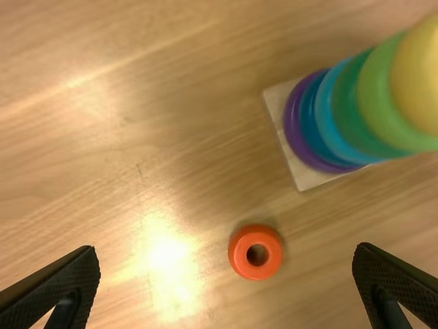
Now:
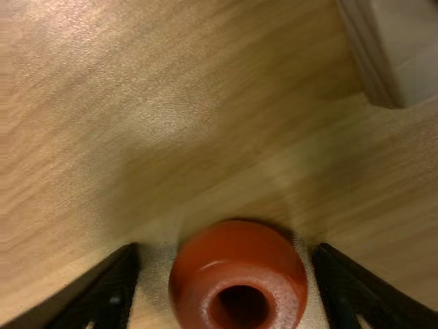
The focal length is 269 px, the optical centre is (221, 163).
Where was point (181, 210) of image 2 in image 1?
[224, 224]
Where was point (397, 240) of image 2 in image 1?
[310, 247]
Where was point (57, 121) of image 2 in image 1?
[185, 186]
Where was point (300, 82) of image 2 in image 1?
[270, 181]
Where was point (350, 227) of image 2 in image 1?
[290, 239]
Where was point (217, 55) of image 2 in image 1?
[244, 169]
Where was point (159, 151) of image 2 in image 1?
[220, 200]
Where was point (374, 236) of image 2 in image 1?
[300, 244]
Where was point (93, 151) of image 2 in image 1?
[195, 198]
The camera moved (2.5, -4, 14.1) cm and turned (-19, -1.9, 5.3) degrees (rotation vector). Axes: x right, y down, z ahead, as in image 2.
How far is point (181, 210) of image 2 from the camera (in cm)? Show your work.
Match in image 1: (224, 224)
Lens distortion: small
With the camera's turn undone = (224, 224) rotated by (19, 1.9, -5.3) degrees = (234, 133)
Shift in y = 133 - 210 = -77 px
Pixels from centre = 133 - 163 = -30 px
Depth = (focal length × move down - pixels from centre × move ahead) / shift = (269 × (-4) - (-30) × 14.1) / (-77) = (-1076 - (-423)) / (-77) = -653 / (-77) = 8.5 cm
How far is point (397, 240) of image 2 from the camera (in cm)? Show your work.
Match in image 1: (310, 247)
Lens distortion: small
With the camera's turn undone = (310, 247) rotated by (19, 1.9, -5.3) degrees = (319, 147)
Shift in y = 147 - 240 = -93 px
Pixels from centre = 147 - 163 = -16 px
Depth = (focal length × move down - pixels from centre × move ahead) / shift = (269 × (-4) - (-16) × 14.1) / (-93) = (-1076 - (-225.6)) / (-93) = -850.4 / (-93) = 9.1 cm
